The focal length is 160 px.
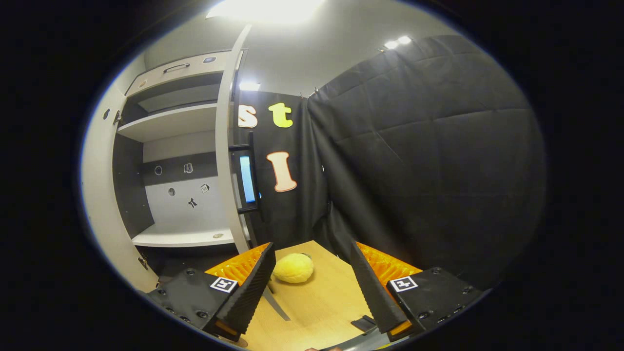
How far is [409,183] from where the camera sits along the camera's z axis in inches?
25.51

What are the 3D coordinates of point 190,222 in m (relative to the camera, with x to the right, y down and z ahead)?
(-0.615, 0.248, 0.576)

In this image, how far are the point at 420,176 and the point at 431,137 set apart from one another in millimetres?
211

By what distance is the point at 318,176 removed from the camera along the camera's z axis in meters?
1.173

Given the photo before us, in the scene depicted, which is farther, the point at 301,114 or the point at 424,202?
the point at 301,114

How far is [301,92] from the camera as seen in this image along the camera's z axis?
157.1 centimetres

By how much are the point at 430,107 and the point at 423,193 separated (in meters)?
0.455

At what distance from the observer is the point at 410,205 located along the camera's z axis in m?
0.651

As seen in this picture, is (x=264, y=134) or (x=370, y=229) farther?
(x=264, y=134)

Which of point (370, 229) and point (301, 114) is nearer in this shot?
point (370, 229)

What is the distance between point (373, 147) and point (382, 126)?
0.476ft

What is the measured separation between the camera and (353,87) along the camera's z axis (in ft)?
2.764

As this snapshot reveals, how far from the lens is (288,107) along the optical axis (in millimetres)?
1242

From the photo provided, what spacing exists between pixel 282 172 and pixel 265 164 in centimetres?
14.1

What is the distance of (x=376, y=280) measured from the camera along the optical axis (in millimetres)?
74

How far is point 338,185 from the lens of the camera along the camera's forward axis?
3.508 ft

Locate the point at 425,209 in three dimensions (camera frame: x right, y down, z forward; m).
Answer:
(0.529, 0.164, 0.579)

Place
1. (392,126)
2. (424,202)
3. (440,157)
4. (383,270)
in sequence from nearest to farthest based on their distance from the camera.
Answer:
(383,270) → (440,157) → (424,202) → (392,126)

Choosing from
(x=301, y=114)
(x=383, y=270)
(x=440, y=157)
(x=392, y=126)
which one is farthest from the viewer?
(x=301, y=114)

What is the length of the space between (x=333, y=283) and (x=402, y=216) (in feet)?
1.656

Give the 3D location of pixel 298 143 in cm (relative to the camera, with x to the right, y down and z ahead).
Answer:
(-11.8, -32.1, 121.3)

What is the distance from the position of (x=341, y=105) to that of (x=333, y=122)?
15.9 cm

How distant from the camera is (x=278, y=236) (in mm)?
962
